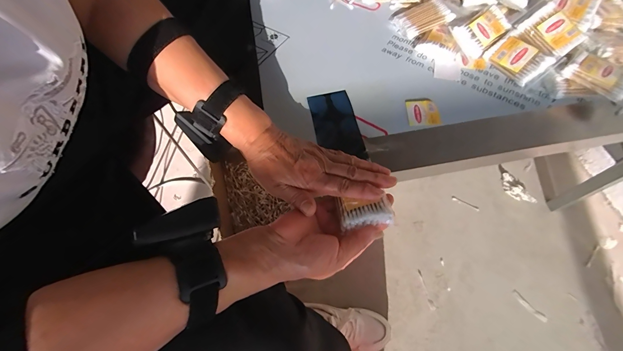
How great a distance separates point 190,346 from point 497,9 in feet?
1.906

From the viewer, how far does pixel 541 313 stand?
675mm

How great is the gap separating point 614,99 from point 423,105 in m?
0.235

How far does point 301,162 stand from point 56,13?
21.9 centimetres

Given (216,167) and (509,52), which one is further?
(216,167)

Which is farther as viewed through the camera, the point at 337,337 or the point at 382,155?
the point at 337,337

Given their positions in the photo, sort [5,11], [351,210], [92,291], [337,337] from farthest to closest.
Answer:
[337,337] → [351,210] → [92,291] → [5,11]

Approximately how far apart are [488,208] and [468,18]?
1.865 feet

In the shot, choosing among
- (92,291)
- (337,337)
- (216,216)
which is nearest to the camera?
(92,291)

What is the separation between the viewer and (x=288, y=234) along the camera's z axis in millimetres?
271

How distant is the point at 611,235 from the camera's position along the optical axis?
0.752 m

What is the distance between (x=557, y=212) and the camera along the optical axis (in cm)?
78.4

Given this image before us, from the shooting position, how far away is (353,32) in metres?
0.489

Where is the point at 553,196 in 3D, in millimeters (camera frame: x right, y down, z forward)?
(686, 60, 796)

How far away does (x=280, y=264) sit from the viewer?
25.4cm

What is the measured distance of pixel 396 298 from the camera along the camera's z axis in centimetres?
70.4

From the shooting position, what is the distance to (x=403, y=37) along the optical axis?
46.2 cm

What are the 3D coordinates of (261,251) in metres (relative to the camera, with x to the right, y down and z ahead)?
(-0.046, 0.069, 0.256)

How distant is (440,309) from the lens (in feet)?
2.258

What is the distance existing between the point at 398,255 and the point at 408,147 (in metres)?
0.469

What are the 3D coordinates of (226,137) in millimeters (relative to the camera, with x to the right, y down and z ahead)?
(-96, -43, 317)

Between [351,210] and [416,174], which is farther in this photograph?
[416,174]

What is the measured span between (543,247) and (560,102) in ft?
1.756
